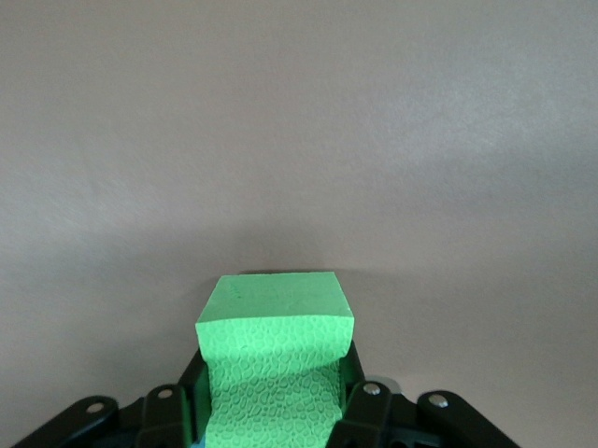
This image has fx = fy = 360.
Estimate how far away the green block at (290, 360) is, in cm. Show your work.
Real size ≈ 5.0 cm
Opposite edges: (205, 360), (337, 360)
Size in pixels = 337 − 205 = 132 px
Distance = focal length × real size ÷ size in pixels = 360 × 5.0 ÷ 132 = 13.6 cm
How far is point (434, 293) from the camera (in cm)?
20.1
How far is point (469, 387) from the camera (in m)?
0.21
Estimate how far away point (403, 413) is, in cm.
10.9
